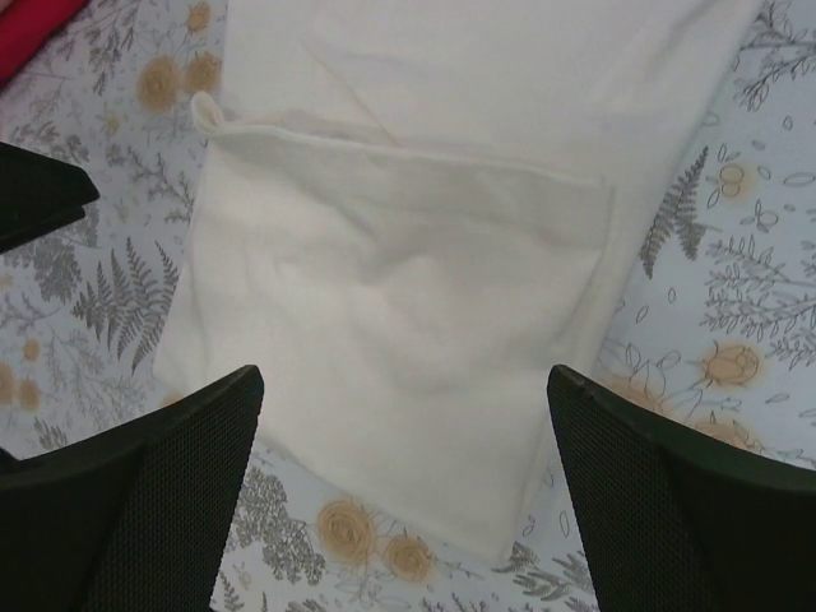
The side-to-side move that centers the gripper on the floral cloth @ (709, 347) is 13.6 cm right.
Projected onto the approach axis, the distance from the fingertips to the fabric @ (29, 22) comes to 32.4 cm.
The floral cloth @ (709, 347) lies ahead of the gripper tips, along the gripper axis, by 5.0 cm.
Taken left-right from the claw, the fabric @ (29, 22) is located 28.5 cm left.
